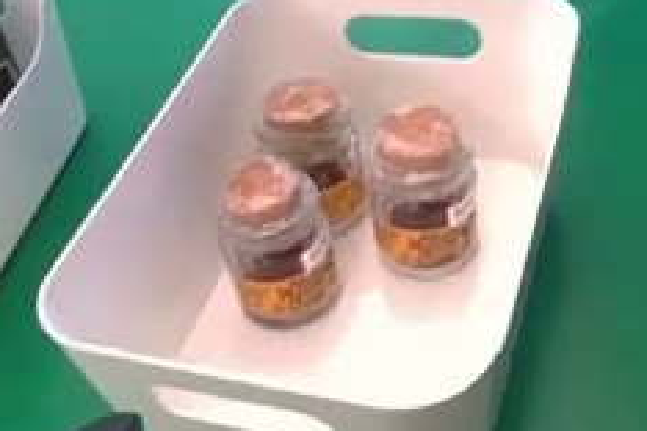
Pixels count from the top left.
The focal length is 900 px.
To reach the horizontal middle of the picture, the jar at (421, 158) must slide left.
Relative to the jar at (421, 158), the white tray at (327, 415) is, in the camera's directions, 3.5 cm to the left, 8.2 cm down and 7.8 cm back.
